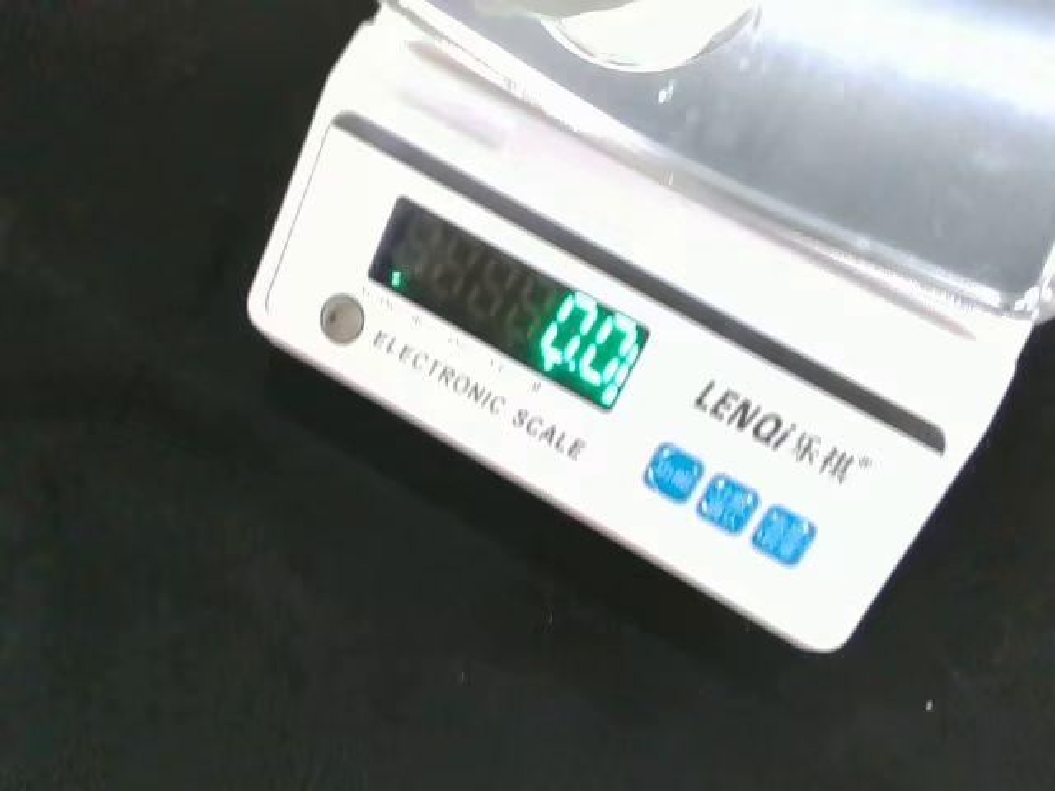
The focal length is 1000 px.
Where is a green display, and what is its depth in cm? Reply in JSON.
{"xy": [536, 320], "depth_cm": 26.9}
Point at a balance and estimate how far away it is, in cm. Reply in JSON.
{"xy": [704, 271], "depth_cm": 25.6}
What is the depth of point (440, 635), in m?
0.29
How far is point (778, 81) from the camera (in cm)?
24.9
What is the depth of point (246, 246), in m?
0.32
